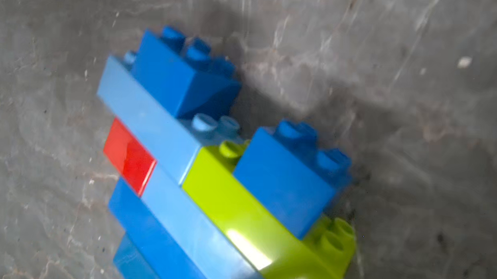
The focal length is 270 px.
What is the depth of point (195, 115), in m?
0.110
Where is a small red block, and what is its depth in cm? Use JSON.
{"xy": [127, 155], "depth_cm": 11.7}
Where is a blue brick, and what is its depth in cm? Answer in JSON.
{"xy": [294, 178], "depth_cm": 8.4}
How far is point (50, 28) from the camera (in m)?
0.196
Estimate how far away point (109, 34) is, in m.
0.166
